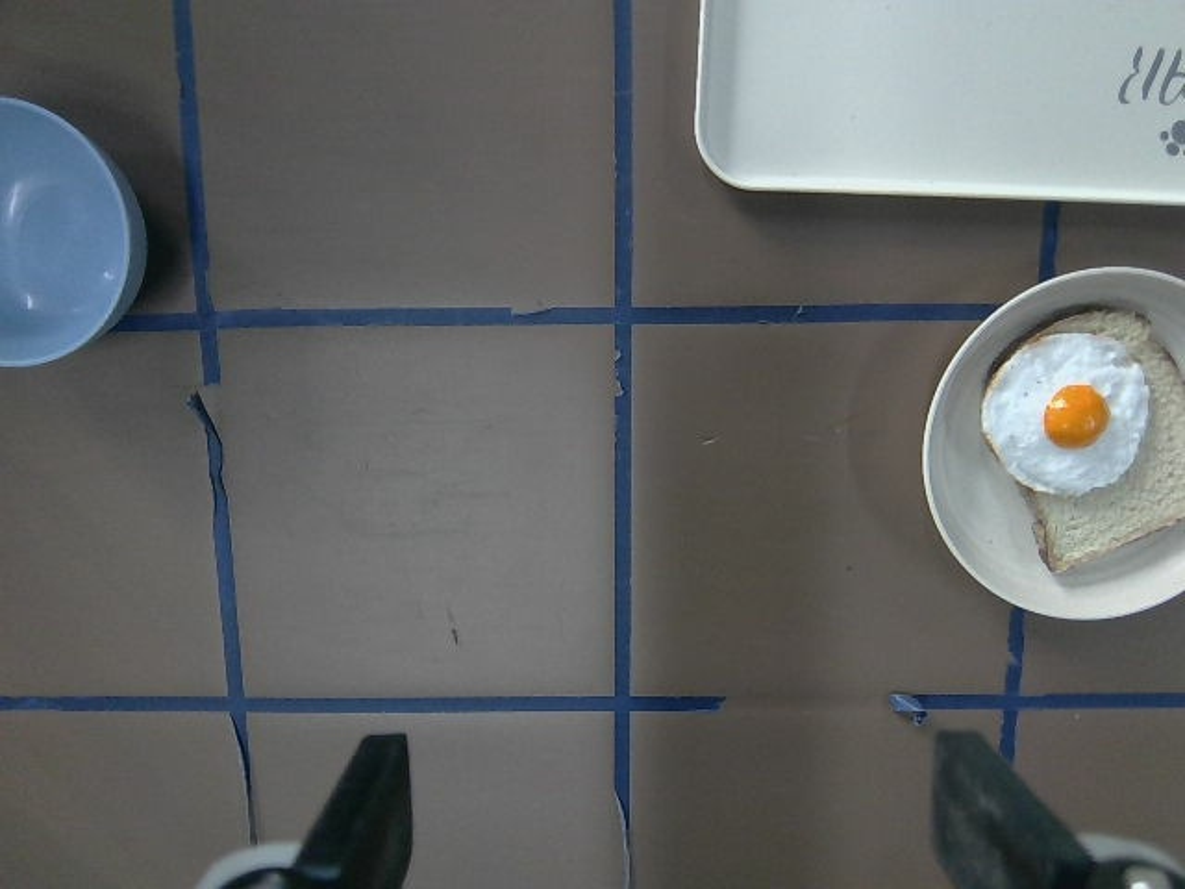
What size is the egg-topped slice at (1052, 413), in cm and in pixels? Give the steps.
Physical size: about 9.1 cm
Opposite edges: (982, 413), (1147, 413)
Size in the image = 1147 - 982 = 165 px
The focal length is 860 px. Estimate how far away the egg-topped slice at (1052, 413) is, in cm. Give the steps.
Distance from the camera = focal length * physical size / size in the image = 860 * 9.1 / 165 = 47.4 cm
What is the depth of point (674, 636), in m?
0.523
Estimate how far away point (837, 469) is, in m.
0.505
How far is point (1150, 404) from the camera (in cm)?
48.1
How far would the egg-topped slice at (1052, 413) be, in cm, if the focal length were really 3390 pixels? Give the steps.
Distance from the camera = focal length * physical size / size in the image = 3390 * 9.1 / 165 = 187.0 cm
